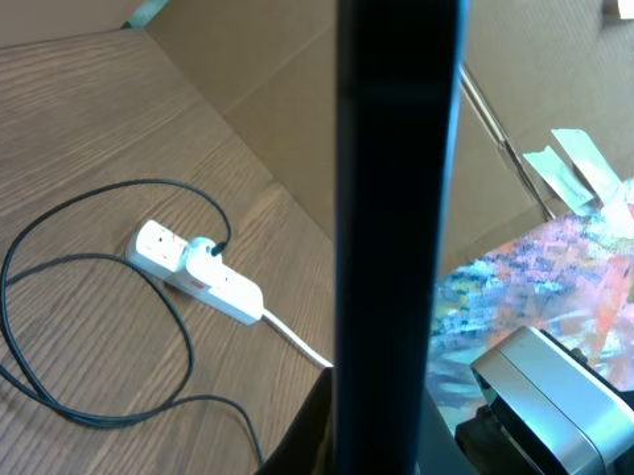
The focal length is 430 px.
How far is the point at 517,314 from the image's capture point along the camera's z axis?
1.079 meters

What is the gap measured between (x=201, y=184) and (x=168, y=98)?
18.3 centimetres

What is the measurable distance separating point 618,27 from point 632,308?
0.694 m

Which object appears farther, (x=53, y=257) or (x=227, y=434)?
(x=227, y=434)

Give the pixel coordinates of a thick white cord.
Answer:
[299,342]

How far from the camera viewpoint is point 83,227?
20.25 inches

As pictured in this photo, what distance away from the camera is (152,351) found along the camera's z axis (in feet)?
1.632

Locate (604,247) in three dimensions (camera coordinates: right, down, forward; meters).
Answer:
(0.676, 0.023, 0.949)

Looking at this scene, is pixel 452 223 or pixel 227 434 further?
pixel 452 223

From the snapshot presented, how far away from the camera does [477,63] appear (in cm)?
78.1

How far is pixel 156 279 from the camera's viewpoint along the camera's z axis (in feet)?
1.819

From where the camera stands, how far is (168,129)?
0.738 meters

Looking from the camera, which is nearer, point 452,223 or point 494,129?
point 494,129

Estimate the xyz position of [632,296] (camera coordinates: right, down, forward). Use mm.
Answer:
(793, 148, 1008)

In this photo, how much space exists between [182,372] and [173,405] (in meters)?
0.041

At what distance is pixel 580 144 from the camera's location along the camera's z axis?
32.38 inches

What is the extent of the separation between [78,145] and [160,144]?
0.147m

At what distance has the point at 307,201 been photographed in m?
0.973
